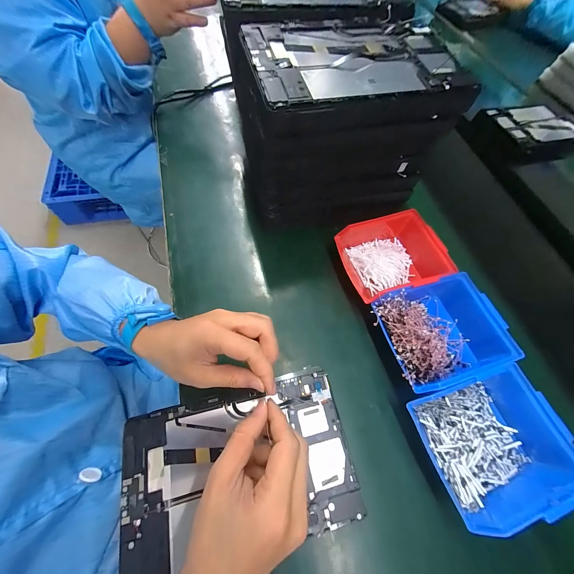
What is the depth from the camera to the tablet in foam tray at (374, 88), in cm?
28.5
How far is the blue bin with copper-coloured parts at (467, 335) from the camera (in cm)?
33.0
